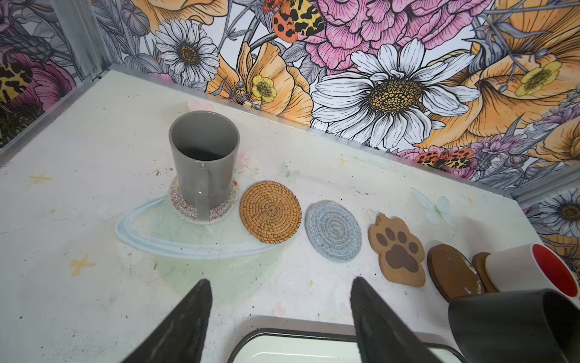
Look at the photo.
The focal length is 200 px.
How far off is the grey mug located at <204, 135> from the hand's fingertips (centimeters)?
Roughly 23.8 cm

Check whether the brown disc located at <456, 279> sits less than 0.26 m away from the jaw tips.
No

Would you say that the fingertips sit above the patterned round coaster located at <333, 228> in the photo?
No

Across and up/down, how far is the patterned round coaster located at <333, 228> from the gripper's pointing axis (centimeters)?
9.4 cm to the right; 15.7 cm down

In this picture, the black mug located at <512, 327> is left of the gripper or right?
Right

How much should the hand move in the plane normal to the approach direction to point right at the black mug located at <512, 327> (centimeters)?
24.8 cm to the right; 14.7 cm down

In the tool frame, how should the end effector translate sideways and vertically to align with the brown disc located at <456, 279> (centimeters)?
32.5 cm to the right; 24.2 cm down

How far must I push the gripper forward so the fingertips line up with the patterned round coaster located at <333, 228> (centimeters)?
Roughly 22.4 cm

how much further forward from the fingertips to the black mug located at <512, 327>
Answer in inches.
Roughly 2.5 in

